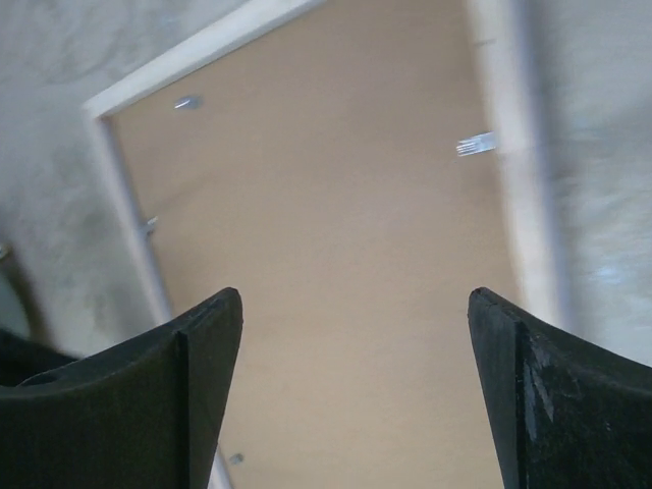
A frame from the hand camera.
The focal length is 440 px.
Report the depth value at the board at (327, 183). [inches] Looks like 10.8 inches.
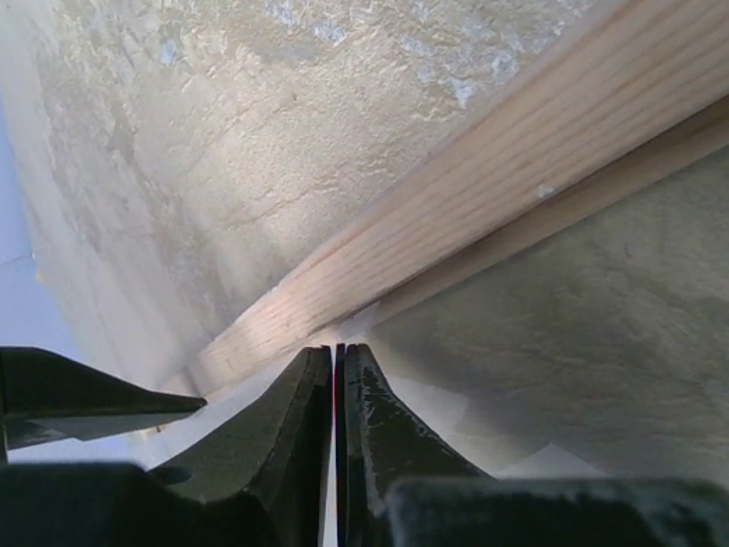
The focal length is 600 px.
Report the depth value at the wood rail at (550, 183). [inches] Looks like 3.7 inches.
